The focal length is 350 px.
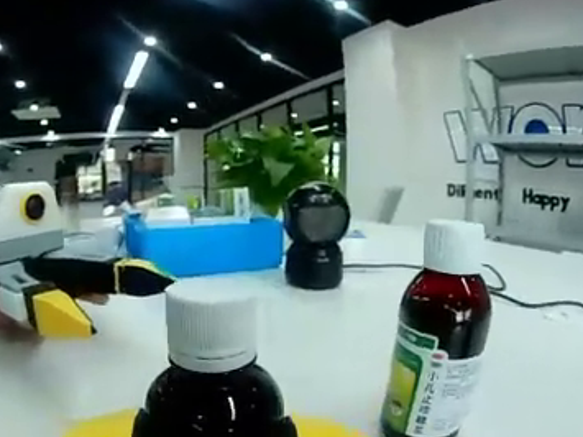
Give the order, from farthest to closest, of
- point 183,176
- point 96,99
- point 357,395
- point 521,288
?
point 183,176, point 96,99, point 521,288, point 357,395

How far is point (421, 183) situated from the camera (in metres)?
3.057

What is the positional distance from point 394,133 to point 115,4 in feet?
9.651

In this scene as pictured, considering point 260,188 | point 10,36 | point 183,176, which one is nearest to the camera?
point 260,188

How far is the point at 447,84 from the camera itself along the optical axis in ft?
8.869

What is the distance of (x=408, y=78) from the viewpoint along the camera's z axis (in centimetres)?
297.9

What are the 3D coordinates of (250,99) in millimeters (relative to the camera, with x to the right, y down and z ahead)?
(-651, -2077, 5774)

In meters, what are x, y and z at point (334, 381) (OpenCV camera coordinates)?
(0.033, 0.112, 0.222)

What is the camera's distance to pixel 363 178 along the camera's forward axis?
133.39 inches

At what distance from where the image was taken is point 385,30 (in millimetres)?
2930

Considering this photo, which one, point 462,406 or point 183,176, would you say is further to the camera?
point 183,176

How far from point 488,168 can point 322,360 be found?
2703mm

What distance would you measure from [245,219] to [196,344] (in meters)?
0.518

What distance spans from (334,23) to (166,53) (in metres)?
2.158

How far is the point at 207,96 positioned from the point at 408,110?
3795 mm

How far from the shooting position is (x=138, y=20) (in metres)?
3.043

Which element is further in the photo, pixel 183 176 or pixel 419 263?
pixel 183 176

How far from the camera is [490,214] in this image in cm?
241.3

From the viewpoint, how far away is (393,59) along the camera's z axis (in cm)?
291.5

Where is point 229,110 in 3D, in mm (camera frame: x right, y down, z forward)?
(-1066, -1955, 5997)

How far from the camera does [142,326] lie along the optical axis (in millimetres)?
302

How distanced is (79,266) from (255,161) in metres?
0.585

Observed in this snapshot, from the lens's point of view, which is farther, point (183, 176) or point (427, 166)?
point (183, 176)
